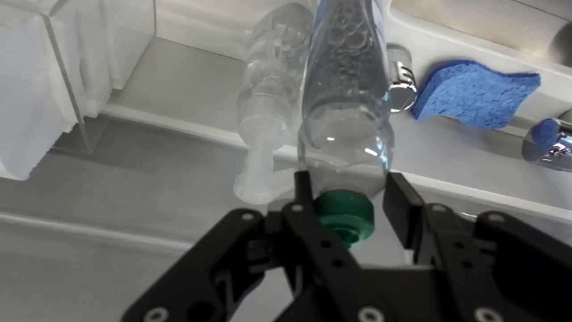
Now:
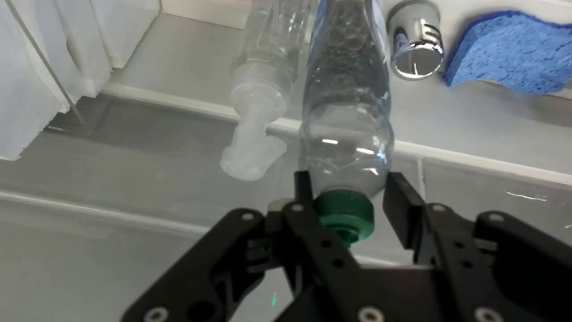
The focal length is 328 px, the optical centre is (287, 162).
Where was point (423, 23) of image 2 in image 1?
[400, 66]
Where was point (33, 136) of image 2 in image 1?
[40, 155]
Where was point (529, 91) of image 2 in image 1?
[480, 126]
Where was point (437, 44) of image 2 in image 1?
[411, 83]
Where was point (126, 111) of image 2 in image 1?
[124, 131]
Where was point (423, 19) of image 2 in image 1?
[400, 62]
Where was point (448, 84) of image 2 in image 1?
[416, 117]
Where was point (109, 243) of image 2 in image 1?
[111, 263]
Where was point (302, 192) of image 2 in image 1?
on the gripper
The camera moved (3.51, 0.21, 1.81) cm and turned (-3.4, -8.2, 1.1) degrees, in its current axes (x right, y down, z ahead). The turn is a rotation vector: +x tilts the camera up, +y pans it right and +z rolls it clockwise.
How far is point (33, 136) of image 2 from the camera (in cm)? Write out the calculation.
In image 1: (40, 155)
Lens distortion: small
Corrected for the turn = (40, 155) rotated by (3.4, 8.2, -1.1) degrees = (106, 141)
Parallax in x = 106 - 33 = 73 px
Pixels from centre = 106 - 287 = -181 px
Depth = (focal length × move right - pixels from centre × move ahead) / parallax = (328 × 3.51 - (-181) × 1.81) / 73 = (1151.28 - (-327.61)) / 73 = 1478.89 / 73 = 20.3 cm
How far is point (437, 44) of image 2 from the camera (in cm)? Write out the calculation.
In image 1: (411, 83)
Lens distortion: small
Corrected for the turn = (411, 83) rotated by (3.4, 8.2, -1.1) degrees = (469, 53)
Parallax in x = 469 - 437 = 32 px
Pixels from centre = 469 - 287 = 182 px
Depth = (focal length × move right - pixels from centre × move ahead) / parallax = (328 × 3.51 - 182 × 1.81) / 32 = (1151.28 - 329.42) / 32 = 821.86 / 32 = 25.7 cm
